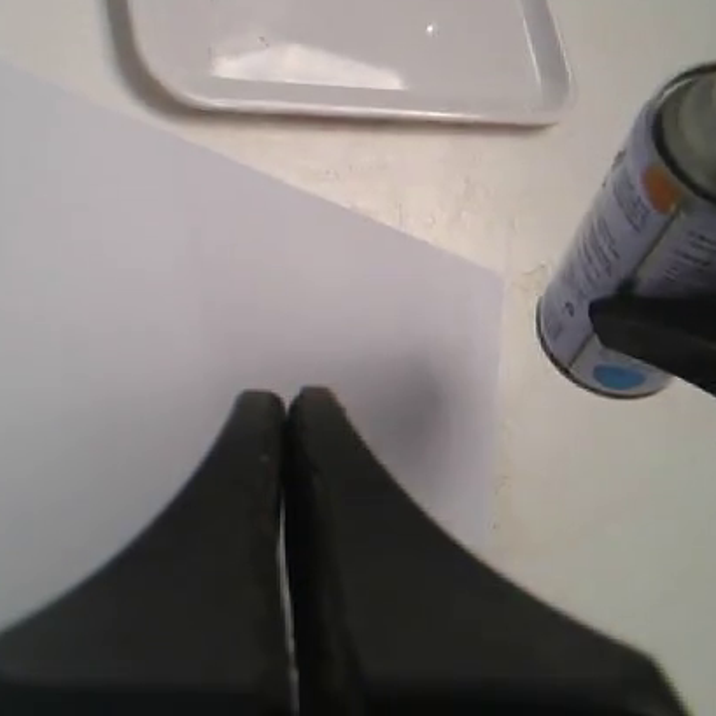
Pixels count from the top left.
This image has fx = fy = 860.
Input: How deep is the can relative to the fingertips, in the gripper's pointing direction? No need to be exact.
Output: approximately 13 centimetres
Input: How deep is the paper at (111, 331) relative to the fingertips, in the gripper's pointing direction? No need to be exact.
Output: approximately 20 centimetres
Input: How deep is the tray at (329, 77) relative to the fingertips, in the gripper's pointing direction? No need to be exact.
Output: approximately 33 centimetres
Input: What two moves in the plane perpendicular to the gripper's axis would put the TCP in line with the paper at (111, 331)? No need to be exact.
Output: 7 centimetres left and 7 centimetres down
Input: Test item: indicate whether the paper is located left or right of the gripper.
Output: left
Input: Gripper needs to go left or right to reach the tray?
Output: right
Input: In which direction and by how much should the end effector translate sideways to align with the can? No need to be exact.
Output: 11 centimetres right
